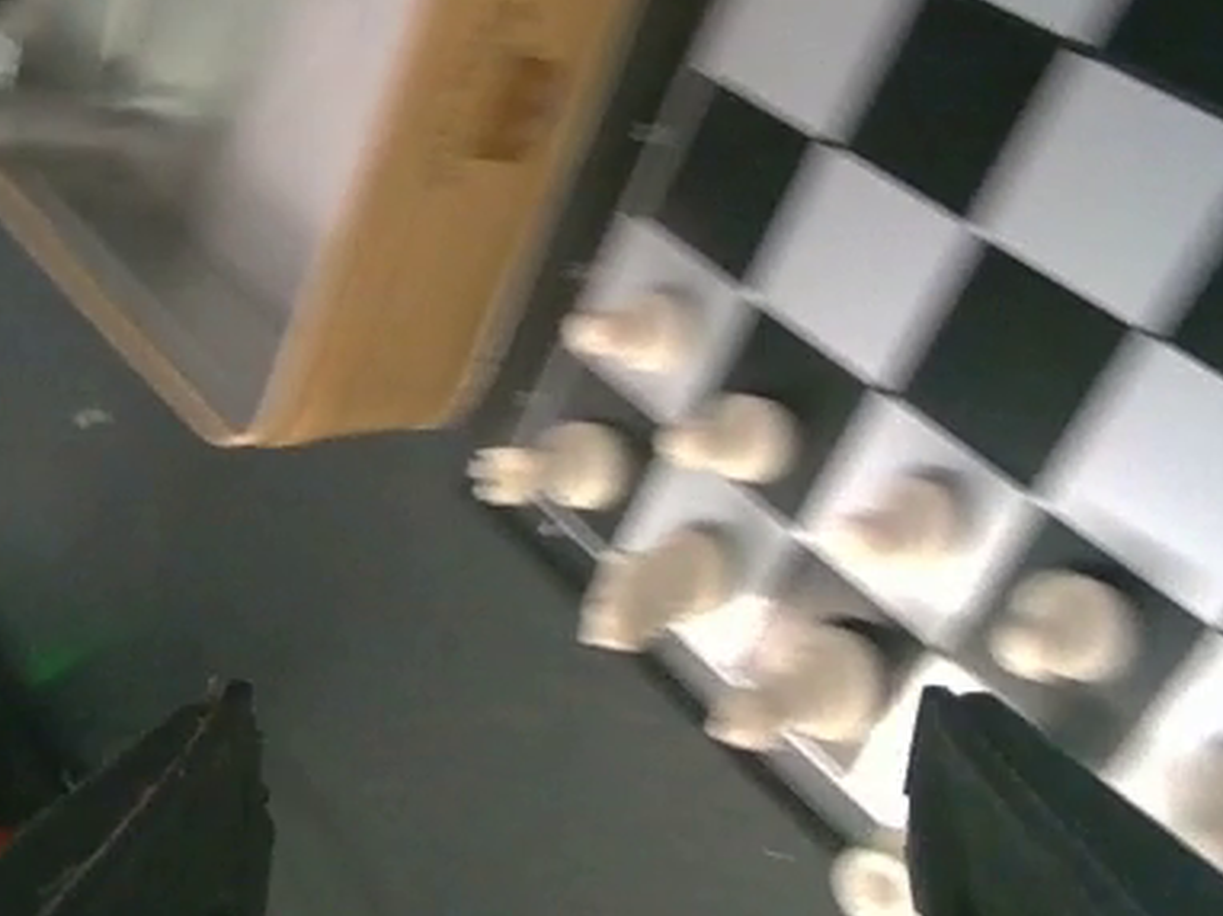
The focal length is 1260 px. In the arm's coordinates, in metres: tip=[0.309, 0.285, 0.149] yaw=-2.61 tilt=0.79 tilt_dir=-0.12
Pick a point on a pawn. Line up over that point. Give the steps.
Pawn: pixel (1064, 626)
Going straight down, the gripper lands at: (1101, 531)
Offset right in the picture ≈ -0.004 m
Offset up in the picture ≈ -0.015 m
Picture right, in the arm's axes = (cos(yaw), sin(yaw)) = (cos(-2.61), sin(-2.61)) = (-0.862, -0.507)
Picture up, in the arm's axes = (-sin(yaw), cos(yaw)) = (0.507, -0.862)
Move = offset right * picture right + offset up * picture up = -0.004 * (-0.862, -0.507) + (-0.015) * (0.507, -0.862) = (-0.004, 0.015) m
New position = tip + move = (0.309, 0.285) + (-0.004, 0.015) = (0.305, 0.300) m
Length of the move = sqrt((-0.004)^2 + 0.015^2) = 0.016 m
Lined up already (within 0.02 m)? 0.016 < 0.02, so yes
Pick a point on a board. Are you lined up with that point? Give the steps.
Board: pixel (1115, 158)
Going straight down, the gripper lands at: (1101, 531)
Offset right in the picture ≈ 0.002 m
Offset up in the picture ≈ 0.057 m
Picture right, in the arm's axes = (cos(yaw), sin(yaw)) = (cos(-2.61), sin(-2.61)) = (-0.862, -0.507)
Picture up, in the arm's axes = (-sin(yaw), cos(yaw)) = (0.507, -0.862)
Move = offset right * picture right + offset up * picture up = 0.002 * (-0.862, -0.507) + 0.057 * (0.507, -0.862) = (0.027, -0.050) m
New position = tip + move = (0.309, 0.285) + (0.027, -0.050) = (0.336, 0.235) m
Length of the move = sqrt(0.027^2 + (-0.050)^2) = 0.057 m
Lined up (within 0.02 m)? 0.057 >= 0.02, so no
